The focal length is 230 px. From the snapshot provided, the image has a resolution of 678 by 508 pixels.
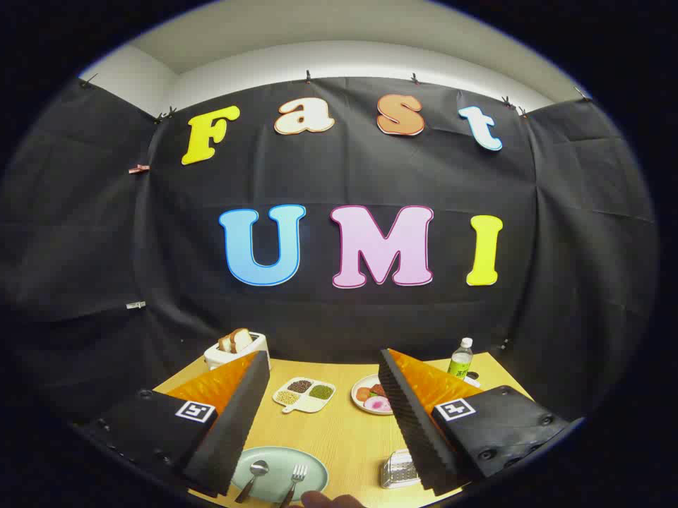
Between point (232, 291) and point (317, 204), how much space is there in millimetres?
531

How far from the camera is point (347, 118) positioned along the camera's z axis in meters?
0.81

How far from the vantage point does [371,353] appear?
0.85m

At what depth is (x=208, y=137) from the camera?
2.742ft

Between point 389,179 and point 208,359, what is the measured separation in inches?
36.60

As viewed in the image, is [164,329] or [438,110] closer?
[438,110]

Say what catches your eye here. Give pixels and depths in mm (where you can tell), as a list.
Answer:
- wire cutlery holder (400, 470)
- green-labelled bottle (461, 359): 510 mm
- pale green plate (275, 487)

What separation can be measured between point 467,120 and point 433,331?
3.624 feet

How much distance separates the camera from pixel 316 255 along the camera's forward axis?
84.6 cm

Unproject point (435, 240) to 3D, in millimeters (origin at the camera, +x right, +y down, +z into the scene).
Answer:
(364, -62, 822)

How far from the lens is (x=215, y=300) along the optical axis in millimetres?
876

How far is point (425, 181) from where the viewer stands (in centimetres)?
81.4

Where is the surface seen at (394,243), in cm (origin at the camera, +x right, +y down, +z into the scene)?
(20.3, -4.4, 82.9)

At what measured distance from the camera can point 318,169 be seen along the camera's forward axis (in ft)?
2.72

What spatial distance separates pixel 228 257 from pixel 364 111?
908 mm

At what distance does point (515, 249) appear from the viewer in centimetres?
80.3
